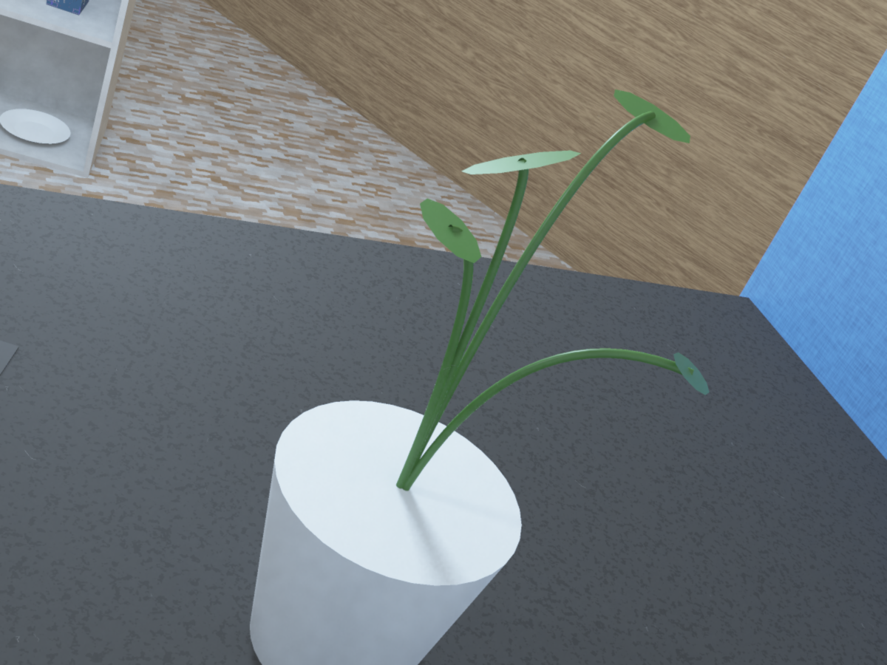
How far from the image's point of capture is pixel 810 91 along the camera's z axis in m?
2.559

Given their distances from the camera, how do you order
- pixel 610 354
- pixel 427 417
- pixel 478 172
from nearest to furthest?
pixel 478 172 → pixel 610 354 → pixel 427 417

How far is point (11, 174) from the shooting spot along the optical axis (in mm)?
2430

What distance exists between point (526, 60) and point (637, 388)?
2199mm

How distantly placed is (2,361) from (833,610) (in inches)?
21.44

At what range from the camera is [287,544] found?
0.507m

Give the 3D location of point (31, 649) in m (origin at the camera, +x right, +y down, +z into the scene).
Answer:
(-0.185, 0.142, 0.521)

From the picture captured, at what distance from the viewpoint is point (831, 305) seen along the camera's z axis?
1.032 m

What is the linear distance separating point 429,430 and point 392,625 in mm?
87

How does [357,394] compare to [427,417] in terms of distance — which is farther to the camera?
[357,394]

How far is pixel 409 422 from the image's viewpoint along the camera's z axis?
22.70 inches

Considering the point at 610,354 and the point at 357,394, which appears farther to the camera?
the point at 357,394

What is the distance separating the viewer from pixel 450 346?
0.488m

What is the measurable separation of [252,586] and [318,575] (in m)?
0.113

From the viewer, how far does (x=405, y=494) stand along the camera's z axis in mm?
530

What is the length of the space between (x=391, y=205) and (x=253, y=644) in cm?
243.4

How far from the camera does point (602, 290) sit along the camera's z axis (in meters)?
1.026

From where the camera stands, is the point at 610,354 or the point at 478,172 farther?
the point at 610,354

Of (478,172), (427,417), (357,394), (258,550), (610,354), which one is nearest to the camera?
(478,172)

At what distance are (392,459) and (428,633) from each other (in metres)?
0.082

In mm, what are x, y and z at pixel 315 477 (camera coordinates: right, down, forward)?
(-57, 65, 518)

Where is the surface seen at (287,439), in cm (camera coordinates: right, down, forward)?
(-7.2, 4.9, 53.2)

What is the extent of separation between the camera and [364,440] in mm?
552
